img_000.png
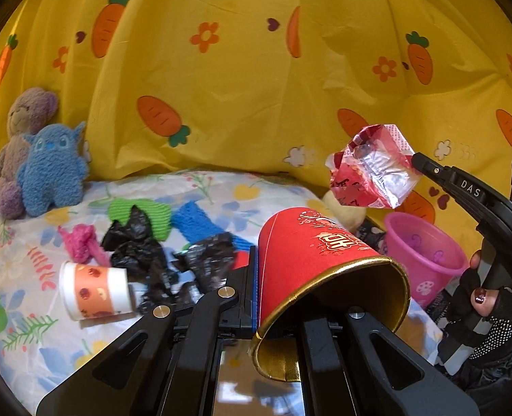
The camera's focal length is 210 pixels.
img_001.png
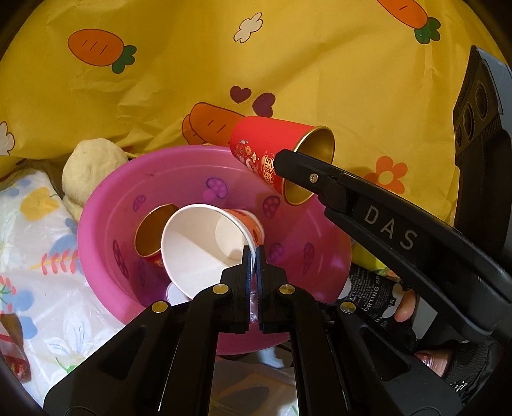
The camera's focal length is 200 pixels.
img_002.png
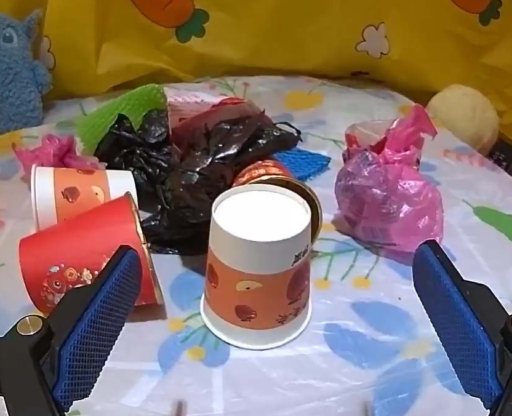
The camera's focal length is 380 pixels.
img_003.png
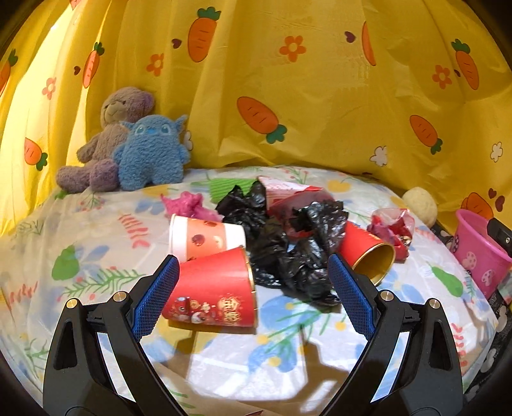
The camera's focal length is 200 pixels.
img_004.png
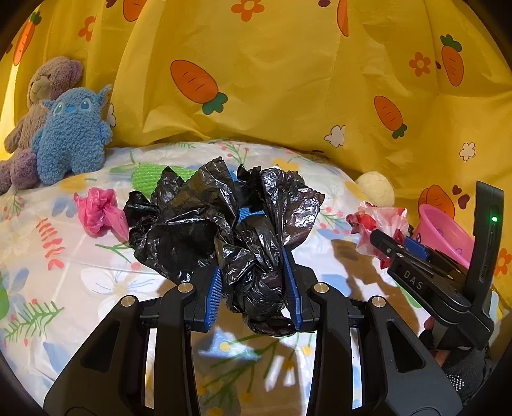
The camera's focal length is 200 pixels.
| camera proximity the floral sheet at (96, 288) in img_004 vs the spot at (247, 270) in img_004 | The spot at (247, 270) in img_004. |
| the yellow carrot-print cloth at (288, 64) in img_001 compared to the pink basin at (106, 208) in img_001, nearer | The pink basin. |
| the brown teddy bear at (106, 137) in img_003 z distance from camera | 43.8 cm. |
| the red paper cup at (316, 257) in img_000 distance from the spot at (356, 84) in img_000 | 61.9 cm. |
